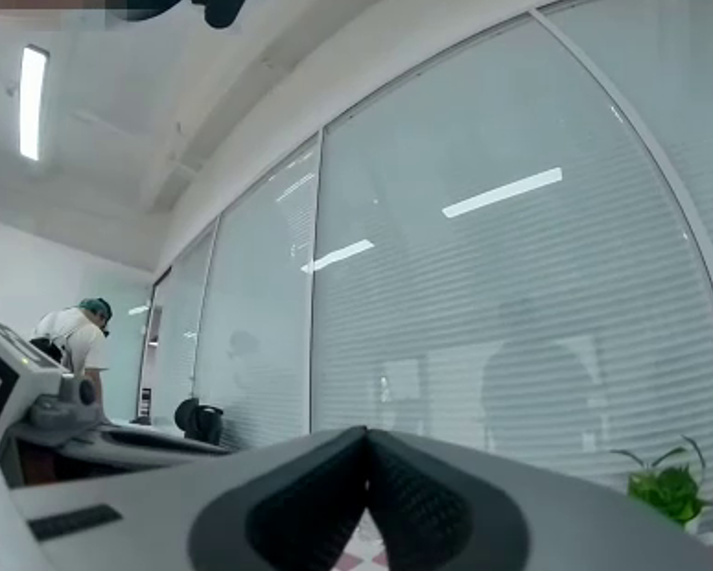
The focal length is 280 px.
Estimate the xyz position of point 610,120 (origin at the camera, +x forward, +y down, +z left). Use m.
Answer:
(0.485, -0.430, -0.637)

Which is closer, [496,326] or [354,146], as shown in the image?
[496,326]

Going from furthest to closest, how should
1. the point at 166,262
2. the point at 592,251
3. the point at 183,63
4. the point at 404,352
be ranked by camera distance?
the point at 166,262 → the point at 183,63 → the point at 404,352 → the point at 592,251

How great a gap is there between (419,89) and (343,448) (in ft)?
4.06

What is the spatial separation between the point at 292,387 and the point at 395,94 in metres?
1.25

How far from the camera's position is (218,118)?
7.558ft

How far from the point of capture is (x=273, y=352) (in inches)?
42.38

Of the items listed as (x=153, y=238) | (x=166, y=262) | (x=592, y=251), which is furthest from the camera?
(x=153, y=238)

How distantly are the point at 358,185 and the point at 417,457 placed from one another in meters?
1.03

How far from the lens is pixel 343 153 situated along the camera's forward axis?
1.14 metres

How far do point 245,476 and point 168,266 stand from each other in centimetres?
332.3

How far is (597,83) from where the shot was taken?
0.52 meters

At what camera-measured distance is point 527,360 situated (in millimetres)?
522

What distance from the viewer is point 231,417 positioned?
3.892 ft

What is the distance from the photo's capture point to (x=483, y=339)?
0.60 m

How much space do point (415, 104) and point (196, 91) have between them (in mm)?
2162

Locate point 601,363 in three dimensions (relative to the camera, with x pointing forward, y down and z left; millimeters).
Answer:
(424, 155, -486)

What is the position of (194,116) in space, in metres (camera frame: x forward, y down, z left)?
(2.193, -1.571, 1.525)

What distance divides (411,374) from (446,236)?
38.3cm

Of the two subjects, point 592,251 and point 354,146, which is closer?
point 592,251

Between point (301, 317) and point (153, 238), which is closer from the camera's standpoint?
point (301, 317)

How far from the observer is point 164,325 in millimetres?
2298

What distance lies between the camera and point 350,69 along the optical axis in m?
1.35
